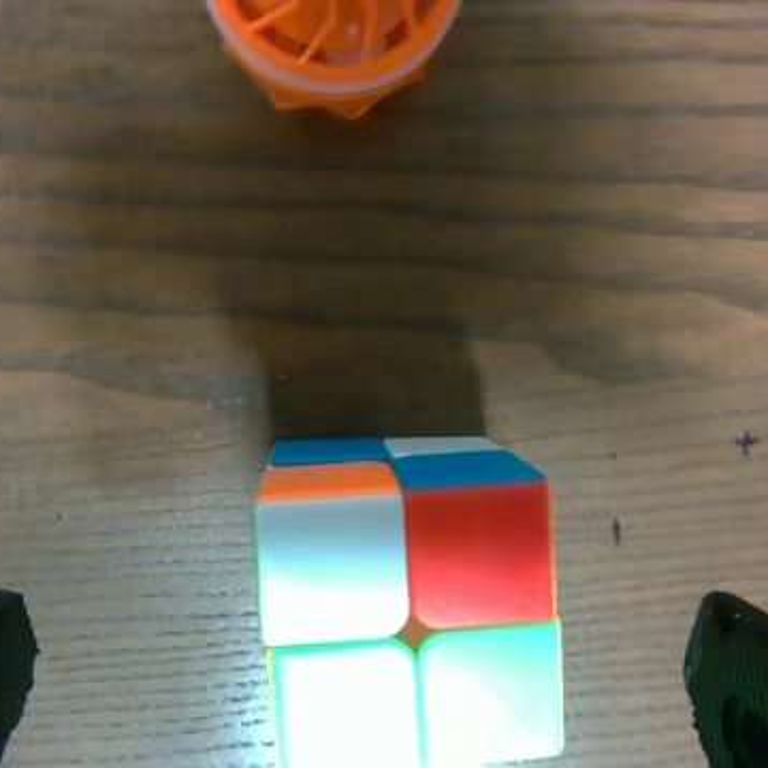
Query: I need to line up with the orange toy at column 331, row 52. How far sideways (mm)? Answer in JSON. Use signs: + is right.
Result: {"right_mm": -3}
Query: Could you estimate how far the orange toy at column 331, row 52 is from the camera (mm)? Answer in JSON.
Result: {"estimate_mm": 135}
